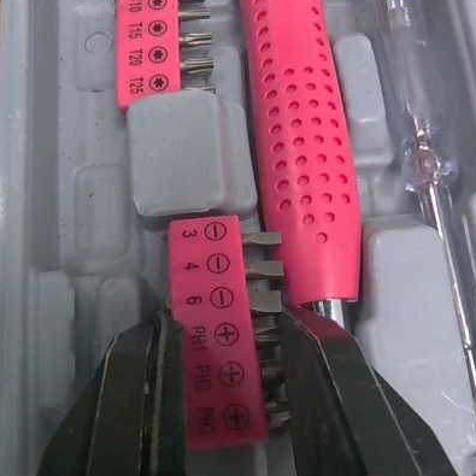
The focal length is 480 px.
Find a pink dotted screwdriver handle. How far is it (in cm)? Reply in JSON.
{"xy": [307, 182], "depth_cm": 10.6}
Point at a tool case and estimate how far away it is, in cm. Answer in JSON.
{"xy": [93, 181], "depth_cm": 12.3}
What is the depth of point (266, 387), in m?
0.097
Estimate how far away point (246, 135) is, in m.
0.117
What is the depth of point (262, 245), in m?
0.108
